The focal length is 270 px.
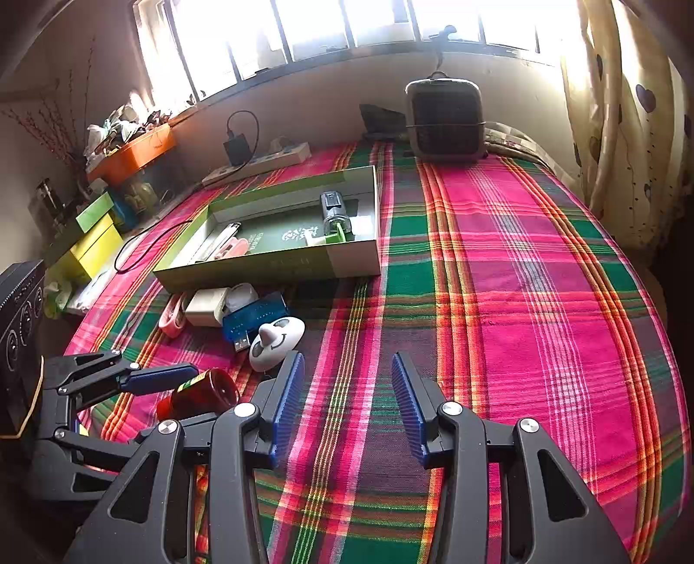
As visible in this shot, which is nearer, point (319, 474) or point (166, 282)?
point (319, 474)

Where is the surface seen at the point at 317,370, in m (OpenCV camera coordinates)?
(-0.018, 0.050, 0.164)

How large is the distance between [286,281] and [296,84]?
0.497m

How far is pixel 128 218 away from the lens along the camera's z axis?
1.718 feet

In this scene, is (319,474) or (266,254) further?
(266,254)

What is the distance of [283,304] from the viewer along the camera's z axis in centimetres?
19.0

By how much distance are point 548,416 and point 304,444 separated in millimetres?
140

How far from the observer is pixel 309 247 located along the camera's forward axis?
19.6 centimetres

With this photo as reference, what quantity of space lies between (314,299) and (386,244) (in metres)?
0.084

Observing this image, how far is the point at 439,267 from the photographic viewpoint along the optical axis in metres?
0.201

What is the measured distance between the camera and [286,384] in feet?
0.304

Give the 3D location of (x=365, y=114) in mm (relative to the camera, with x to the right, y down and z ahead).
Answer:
(43, -371, 470)

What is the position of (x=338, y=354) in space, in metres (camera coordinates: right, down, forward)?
(-0.004, 0.041, 0.169)

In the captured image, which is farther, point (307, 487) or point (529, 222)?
point (529, 222)

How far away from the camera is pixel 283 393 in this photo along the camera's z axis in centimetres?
8.8

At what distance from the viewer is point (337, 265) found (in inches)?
8.17

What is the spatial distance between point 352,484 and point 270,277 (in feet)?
0.565

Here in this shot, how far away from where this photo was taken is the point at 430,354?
0.154 m

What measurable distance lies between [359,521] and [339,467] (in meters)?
0.032

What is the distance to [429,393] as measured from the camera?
0.280 ft

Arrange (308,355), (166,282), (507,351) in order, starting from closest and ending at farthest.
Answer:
(507,351), (308,355), (166,282)

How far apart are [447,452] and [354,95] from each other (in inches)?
23.63

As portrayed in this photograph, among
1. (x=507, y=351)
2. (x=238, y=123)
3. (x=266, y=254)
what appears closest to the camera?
(x=507, y=351)
